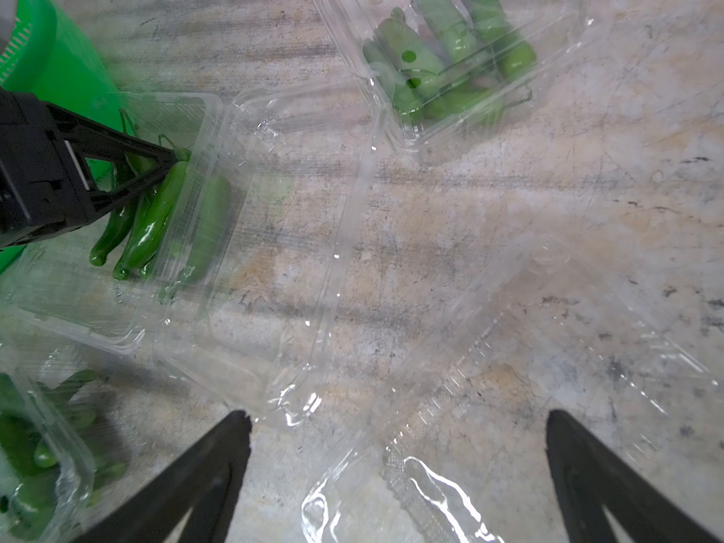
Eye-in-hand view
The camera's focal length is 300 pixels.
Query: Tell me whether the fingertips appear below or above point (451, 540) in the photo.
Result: above
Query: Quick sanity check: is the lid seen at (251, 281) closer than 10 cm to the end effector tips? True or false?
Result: false
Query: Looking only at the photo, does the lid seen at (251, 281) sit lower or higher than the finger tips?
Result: higher
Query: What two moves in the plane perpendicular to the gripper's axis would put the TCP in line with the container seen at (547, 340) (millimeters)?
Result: right: 90 mm; down: 35 mm
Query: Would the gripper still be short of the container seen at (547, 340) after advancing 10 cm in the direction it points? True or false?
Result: false
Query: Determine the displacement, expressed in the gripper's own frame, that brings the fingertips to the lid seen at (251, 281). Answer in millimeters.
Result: left: 117 mm; down: 34 mm; forward: 145 mm
